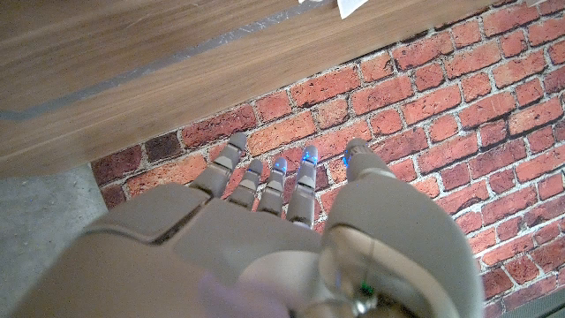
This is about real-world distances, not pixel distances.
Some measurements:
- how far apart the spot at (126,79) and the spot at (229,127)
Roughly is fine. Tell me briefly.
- ~265 millimeters
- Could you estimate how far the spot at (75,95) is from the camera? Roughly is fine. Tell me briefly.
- Close to 242 millimeters.
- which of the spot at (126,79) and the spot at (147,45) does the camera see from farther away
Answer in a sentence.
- The spot at (126,79) sits farther back.
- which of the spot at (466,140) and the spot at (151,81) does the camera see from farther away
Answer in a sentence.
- I'd go with the spot at (466,140).
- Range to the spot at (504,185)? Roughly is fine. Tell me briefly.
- 585 millimeters, roughly.
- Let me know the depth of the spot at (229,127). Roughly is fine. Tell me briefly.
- 508 millimeters or so.
